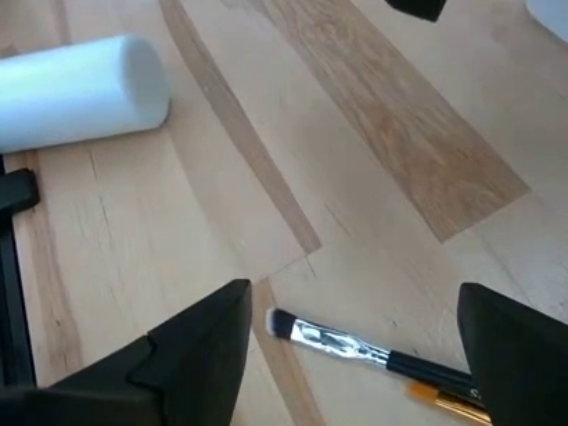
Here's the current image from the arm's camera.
After the wrist spins the camera half a turn around its viewing axis, where would the flat brush at <348, 346> be relative to the white bottle at <29, 96>: left or right? -> Left.
Of the flat brush at <348, 346> and the white bottle at <29, 96>, how many sit further left in the photo than the white bottle at <29, 96>: none or one? -> None.
